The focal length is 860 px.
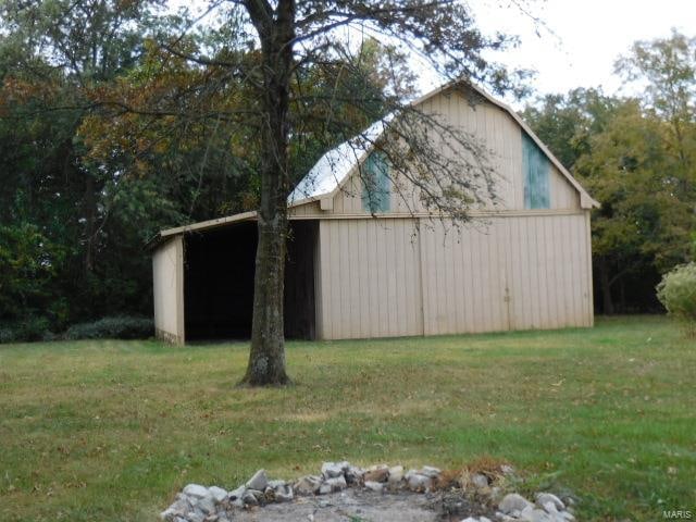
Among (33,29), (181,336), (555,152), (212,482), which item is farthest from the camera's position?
(555,152)

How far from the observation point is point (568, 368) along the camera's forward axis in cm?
1216

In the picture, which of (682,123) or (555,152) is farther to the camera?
(555,152)

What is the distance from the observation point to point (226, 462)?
273 inches

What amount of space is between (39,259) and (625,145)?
19249 mm

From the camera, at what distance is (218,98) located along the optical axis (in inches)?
444

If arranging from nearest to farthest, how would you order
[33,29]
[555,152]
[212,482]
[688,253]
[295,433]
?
[212,482] < [295,433] < [33,29] < [688,253] < [555,152]

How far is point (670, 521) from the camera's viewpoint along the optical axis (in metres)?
5.36

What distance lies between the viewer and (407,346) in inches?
671

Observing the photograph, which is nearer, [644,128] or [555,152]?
[644,128]

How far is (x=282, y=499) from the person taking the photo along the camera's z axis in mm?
5711

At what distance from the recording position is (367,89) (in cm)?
1045

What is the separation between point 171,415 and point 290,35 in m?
4.89

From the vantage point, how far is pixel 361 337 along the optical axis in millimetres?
20359

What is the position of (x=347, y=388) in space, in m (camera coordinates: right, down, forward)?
(-0.01, 1.61, 10.78)

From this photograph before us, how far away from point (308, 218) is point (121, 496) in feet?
45.9

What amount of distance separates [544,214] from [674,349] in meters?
7.92

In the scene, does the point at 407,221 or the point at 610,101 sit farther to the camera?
the point at 610,101

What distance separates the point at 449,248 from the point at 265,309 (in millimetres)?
10639

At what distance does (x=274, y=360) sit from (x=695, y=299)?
334 inches

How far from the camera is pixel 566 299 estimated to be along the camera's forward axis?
2161 cm

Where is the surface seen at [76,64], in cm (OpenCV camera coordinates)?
(-397, -288, 1256)

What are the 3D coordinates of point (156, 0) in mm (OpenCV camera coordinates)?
(-2425, -3291, 10836)
